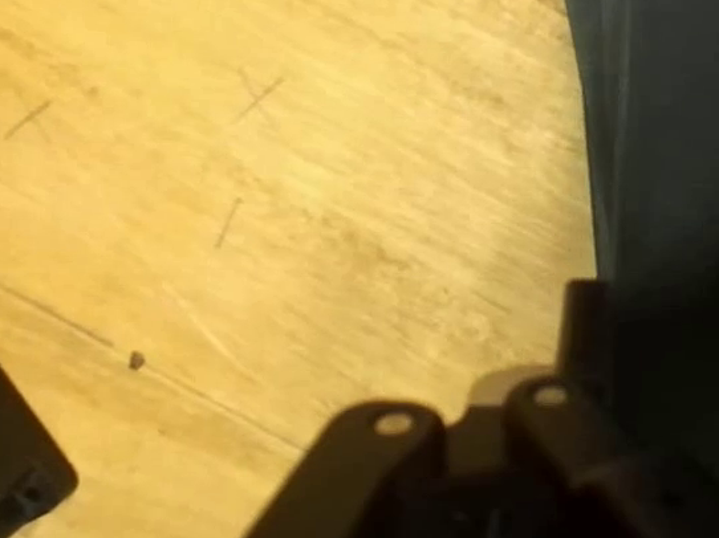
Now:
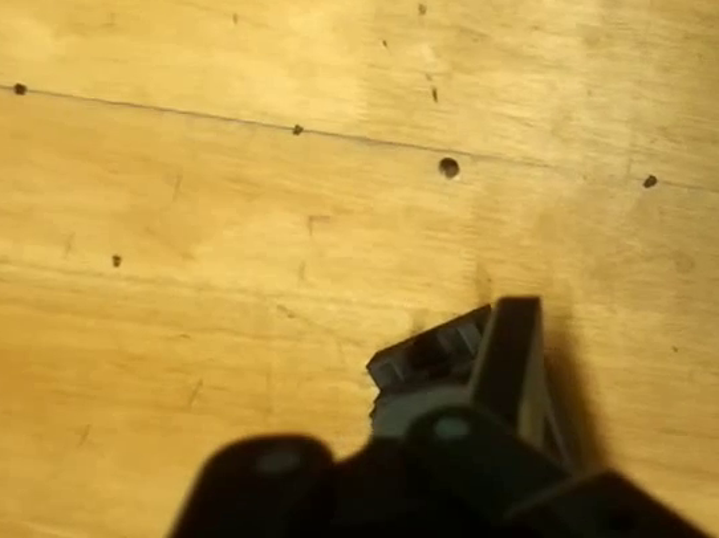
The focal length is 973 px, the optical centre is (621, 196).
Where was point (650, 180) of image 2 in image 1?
out of view
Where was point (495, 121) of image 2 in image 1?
out of view
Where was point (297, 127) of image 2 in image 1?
out of view
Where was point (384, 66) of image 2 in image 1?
out of view
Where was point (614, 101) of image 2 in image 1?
out of view
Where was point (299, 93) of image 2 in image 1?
out of view
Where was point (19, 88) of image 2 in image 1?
out of view
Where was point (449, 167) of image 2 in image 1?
out of view
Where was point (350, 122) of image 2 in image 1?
out of view
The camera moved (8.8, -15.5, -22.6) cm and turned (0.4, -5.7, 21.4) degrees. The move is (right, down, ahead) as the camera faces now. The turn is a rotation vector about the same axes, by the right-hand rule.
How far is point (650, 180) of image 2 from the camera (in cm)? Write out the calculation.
Same point in image 1: out of view, so can't triangulate
Depth: about 43.3 cm
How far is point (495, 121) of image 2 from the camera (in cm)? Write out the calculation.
Same point in image 1: out of view, so can't triangulate
Depth: about 42.6 cm
